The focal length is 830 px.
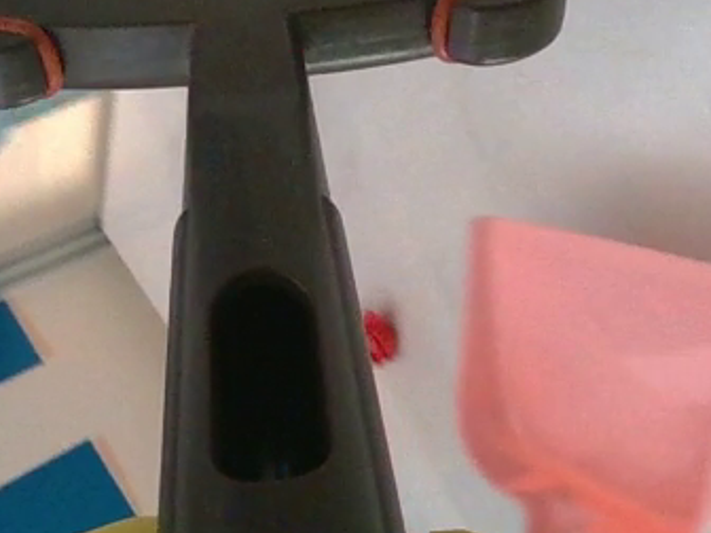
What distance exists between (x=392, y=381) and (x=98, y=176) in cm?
49.3

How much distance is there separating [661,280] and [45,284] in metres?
0.818

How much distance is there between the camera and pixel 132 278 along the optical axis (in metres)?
1.040

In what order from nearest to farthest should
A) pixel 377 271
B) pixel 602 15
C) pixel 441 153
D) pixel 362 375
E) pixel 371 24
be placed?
pixel 362 375
pixel 371 24
pixel 602 15
pixel 441 153
pixel 377 271

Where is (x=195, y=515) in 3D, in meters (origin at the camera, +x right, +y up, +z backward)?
(-0.016, -0.024, -0.080)

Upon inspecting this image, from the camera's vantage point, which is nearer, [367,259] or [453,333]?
[453,333]

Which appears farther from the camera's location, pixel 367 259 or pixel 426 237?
pixel 367 259

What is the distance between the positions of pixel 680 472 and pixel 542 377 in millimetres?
77

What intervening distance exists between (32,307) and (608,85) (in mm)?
786

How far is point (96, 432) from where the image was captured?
92.1cm

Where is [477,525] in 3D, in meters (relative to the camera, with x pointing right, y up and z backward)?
(0.089, -0.191, -0.619)

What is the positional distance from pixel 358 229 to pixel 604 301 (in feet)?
0.767

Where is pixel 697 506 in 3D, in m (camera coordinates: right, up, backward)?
(0.141, -0.099, -0.352)

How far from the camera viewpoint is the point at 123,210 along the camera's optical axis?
919mm

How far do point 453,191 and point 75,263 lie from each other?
671mm

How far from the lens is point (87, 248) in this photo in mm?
1032

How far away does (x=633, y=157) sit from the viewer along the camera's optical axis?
39.3 centimetres

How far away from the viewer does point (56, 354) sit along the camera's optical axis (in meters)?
0.956

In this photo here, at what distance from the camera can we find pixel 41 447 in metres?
0.893

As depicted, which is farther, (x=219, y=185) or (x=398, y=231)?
(x=398, y=231)

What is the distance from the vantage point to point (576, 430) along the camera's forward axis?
0.406 metres

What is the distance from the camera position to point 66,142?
2.911 feet

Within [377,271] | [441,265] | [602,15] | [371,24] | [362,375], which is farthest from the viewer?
[377,271]
